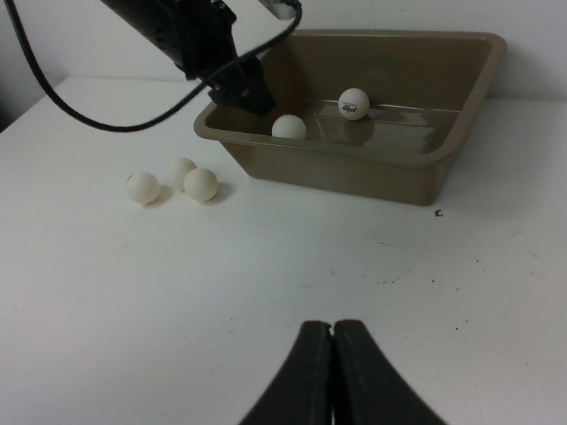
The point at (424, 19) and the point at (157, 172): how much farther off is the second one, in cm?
10.2
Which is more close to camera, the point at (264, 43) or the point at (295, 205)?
point at (295, 205)
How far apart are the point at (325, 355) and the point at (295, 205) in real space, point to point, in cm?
51.9
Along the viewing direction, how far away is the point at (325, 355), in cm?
9.7
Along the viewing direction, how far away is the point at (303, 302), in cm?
51.2
